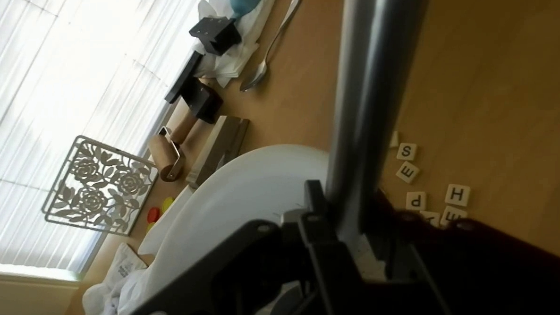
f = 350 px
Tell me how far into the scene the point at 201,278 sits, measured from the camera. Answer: Around 9.5 centimeters.
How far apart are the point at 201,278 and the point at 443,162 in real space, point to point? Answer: Around 30.9 centimeters.
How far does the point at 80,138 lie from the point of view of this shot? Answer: Around 65.3 centimeters.
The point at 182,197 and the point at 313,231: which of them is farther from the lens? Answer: The point at 182,197.
